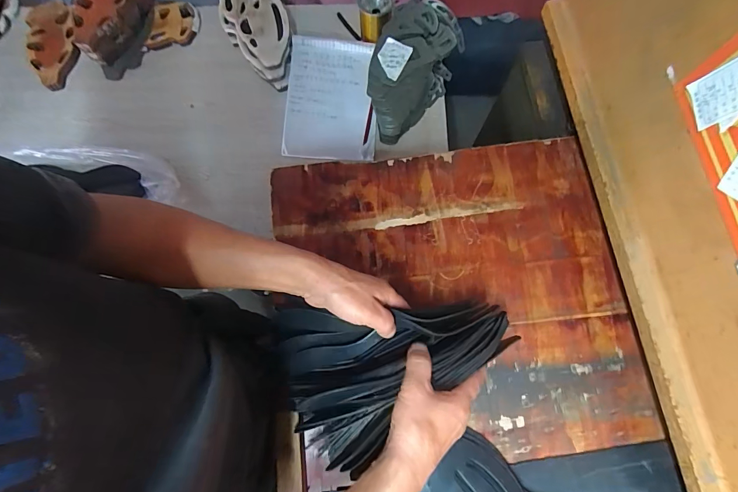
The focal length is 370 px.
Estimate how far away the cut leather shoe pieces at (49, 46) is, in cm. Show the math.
Opposite edges: (43, 3), (61, 90)
Physical size ≈ 19.6 cm
Size in pixels = √((61 − 43)² + (90 − 3)²) = 89 px
Depth = focal length × physical size ÷ size in pixels = 370 × 19.6 ÷ 89 = 81.5 cm
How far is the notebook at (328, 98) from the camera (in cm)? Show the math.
Opposite edges: (327, 38), (327, 161)
Physical size ≈ 25.9 cm
Size in pixels = 161 − 38 = 123 px
Depth = focal length × physical size ÷ size in pixels = 370 × 25.9 ÷ 123 = 77.9 cm
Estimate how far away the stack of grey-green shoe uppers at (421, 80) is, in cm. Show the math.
Opposite edges: (437, 0), (381, 142)
Physical size ≈ 29.3 cm
Size in pixels = √((437 − 381)² + (142 − 0)²) = 153 px
Depth = focal length × physical size ÷ size in pixels = 370 × 29.3 ÷ 153 = 70.9 cm
